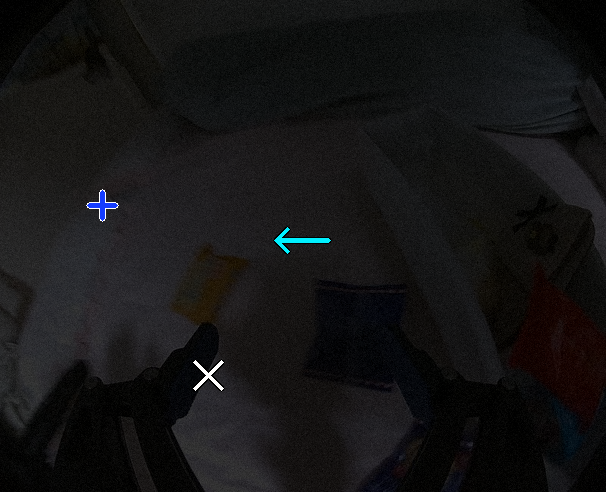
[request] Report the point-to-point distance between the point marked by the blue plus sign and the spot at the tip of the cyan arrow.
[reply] 23.3 in.
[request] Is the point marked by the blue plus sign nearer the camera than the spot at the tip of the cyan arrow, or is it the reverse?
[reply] The spot at the tip of the cyan arrow.
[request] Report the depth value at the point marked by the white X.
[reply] 9.0 in.
